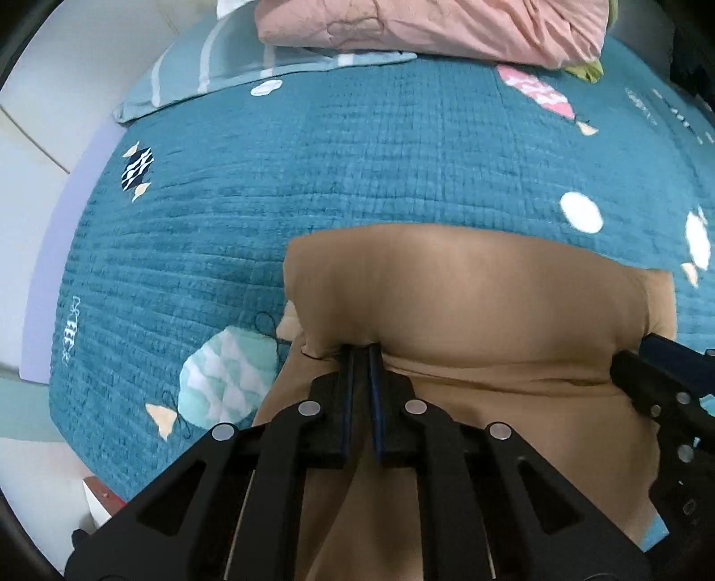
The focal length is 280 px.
farther object (the spot at [387, 326] | the spot at [400, 119]) ... The spot at [400, 119].
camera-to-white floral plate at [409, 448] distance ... White floral plate not found.
depth to the tan garment at [469, 304] ... 0.096 metres.
range to the teal quilt at [357, 170] ... 0.195 metres.
distance from camera to the spot at [127, 236] ... 0.222 metres.
